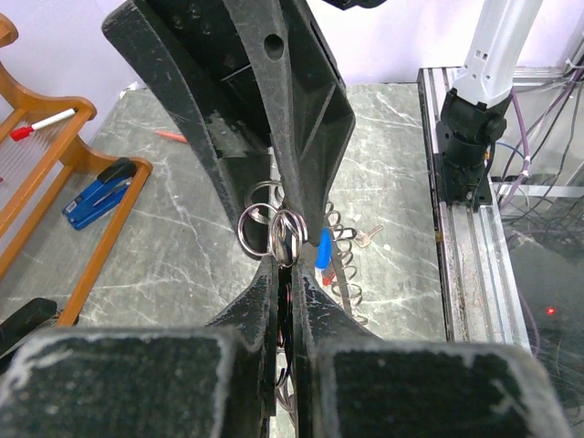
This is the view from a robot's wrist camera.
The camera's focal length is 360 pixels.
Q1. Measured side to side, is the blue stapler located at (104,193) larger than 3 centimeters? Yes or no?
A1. Yes

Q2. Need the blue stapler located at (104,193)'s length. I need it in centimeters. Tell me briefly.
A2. Looks like 15.1 centimeters.

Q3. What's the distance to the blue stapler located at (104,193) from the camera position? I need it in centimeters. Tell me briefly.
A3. Depth: 64.0 centimeters.

